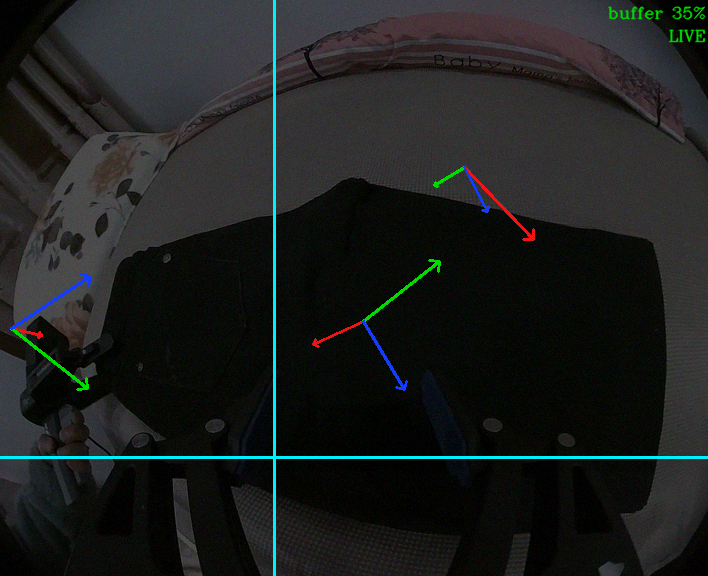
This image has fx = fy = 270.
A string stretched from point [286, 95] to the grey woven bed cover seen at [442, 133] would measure 11.7 inches.
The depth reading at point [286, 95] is 13.9 inches.
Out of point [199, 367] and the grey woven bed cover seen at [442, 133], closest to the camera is point [199, 367].
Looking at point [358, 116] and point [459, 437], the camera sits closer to point [459, 437].
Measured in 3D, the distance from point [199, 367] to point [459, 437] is 7.7 inches.
